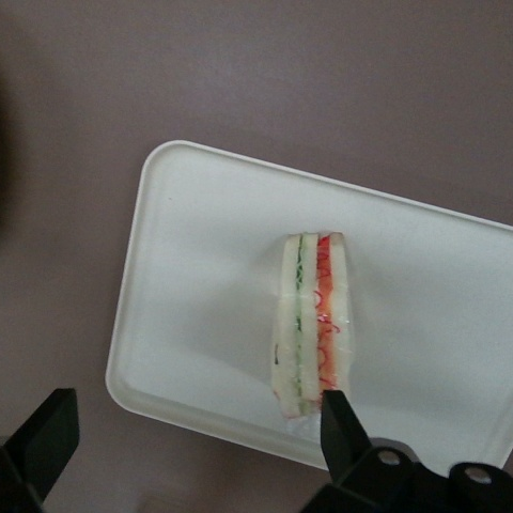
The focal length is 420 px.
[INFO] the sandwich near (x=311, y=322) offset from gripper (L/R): right by 3 in
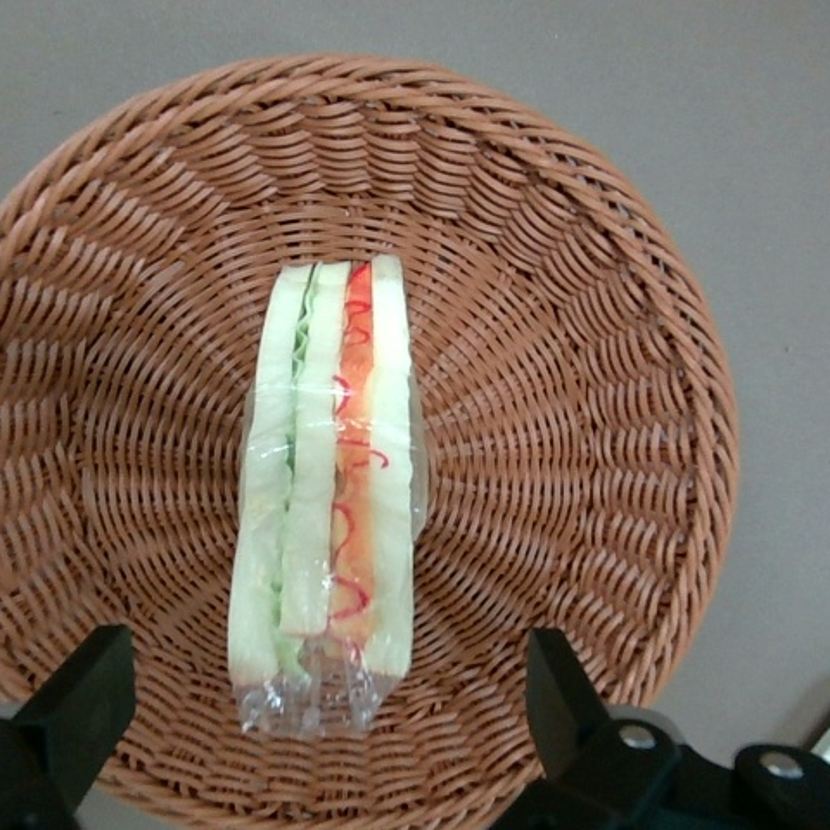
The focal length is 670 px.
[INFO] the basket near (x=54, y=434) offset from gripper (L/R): left by 5 in
